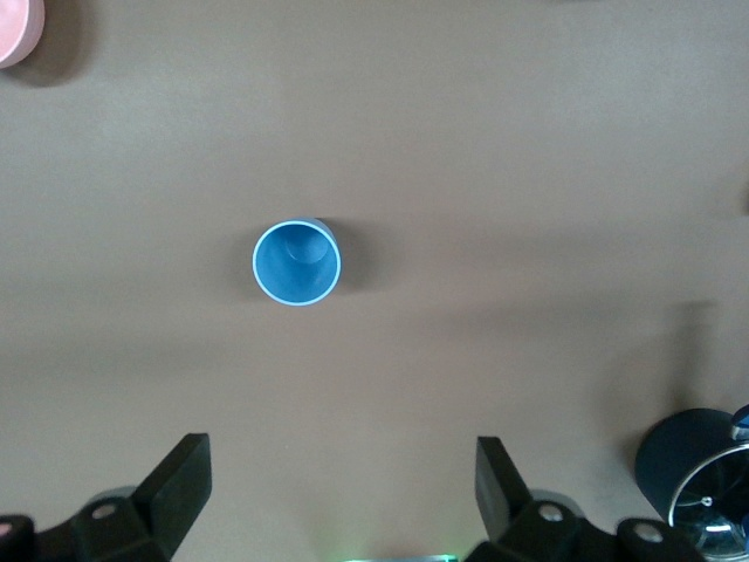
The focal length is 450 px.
**Where does the brighter blue cup sit laterally compared with the fingertips (cm)? Leave out the unit. Positive means right.**
-7.8

**What's the distance from my viewpoint to the brighter blue cup (cm)? Leave out the unit.**
50.8

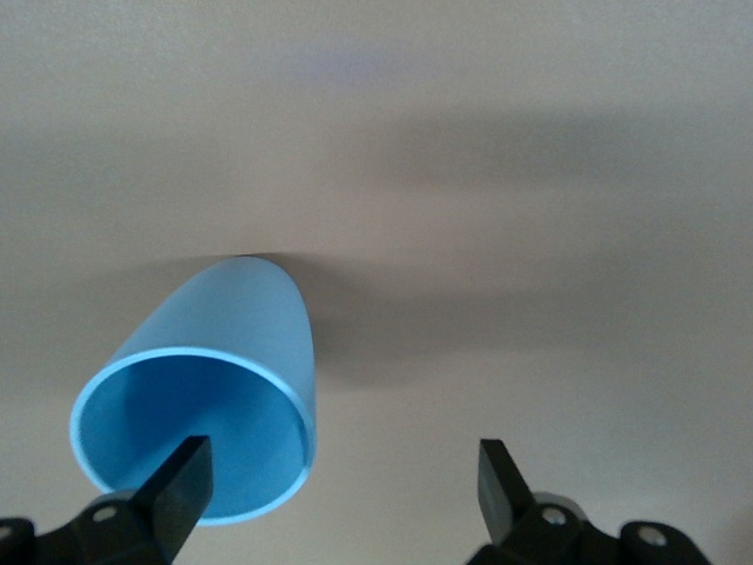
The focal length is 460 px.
**Where does the brighter blue cup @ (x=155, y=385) sit laterally compared with the fingertips (cm)? Leave out the unit. Positive means right.**
-8.6

**What's the distance from my viewpoint to the brighter blue cup (cm)? Leave out the unit.**
19.7

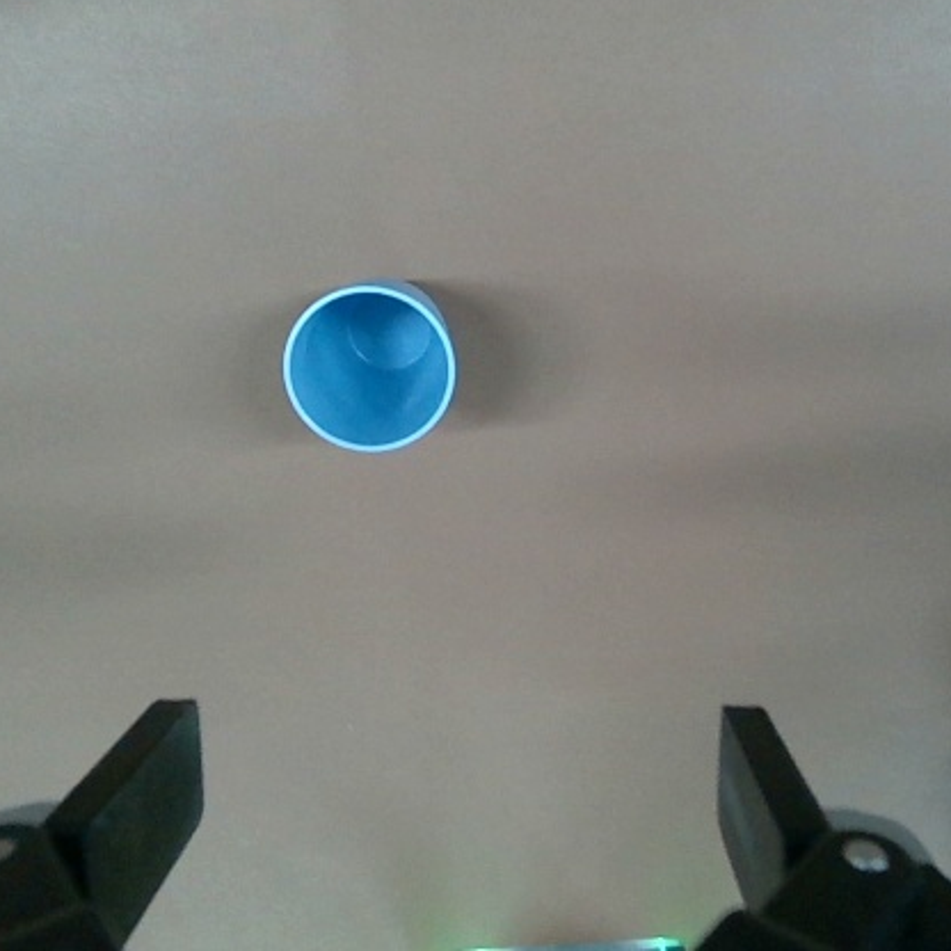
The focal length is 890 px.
**Where does the brighter blue cup sit laterally compared with the fingertips (cm)? Leave out the unit. Count right as positive.**
-7.5

**What's the distance from my viewpoint to the brighter blue cup (cm)? Leave out the unit.**
50.9

